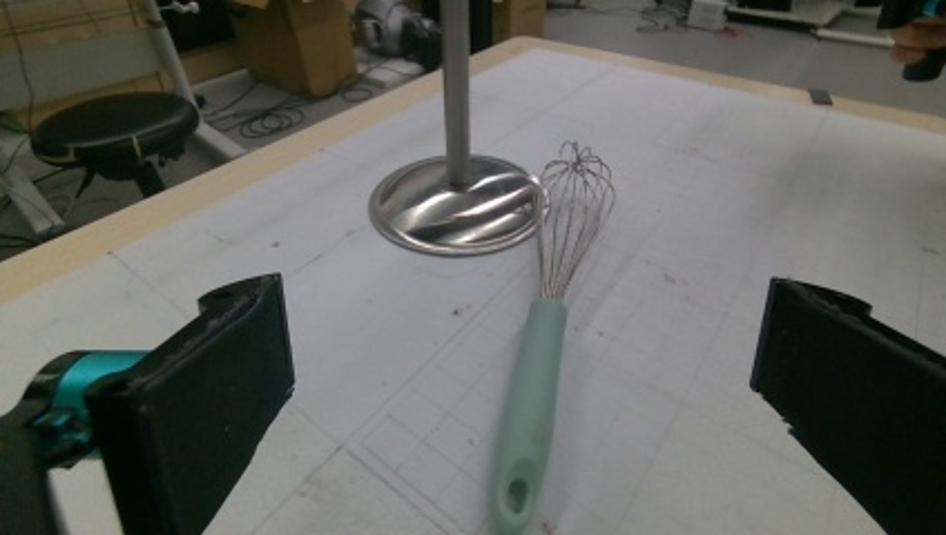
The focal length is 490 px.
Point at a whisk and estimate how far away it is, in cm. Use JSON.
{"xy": [576, 174], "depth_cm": 43.4}
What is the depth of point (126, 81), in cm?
165.5
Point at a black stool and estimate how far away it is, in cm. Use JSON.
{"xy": [103, 137], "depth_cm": 94.4}
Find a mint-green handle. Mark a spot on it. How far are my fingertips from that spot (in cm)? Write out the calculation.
Where the fingertips would meet: pixel (517, 294), depth ≈ 11.2 cm
Mint-green handle: pixel (534, 386), depth ≈ 23.4 cm
Forward = object depth - fingertip depth = 23.4 - 11.2 = 12.2 cm
Right of the fingertips ≈ 2.0 cm
Down from the fingertips ≈ 5.2 cm
Distance = √(forward² + right² + down²) = √(12.2² + 2.0² + 5.2²) = 13.4 cm
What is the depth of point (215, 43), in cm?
217.2
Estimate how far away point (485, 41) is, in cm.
147.9
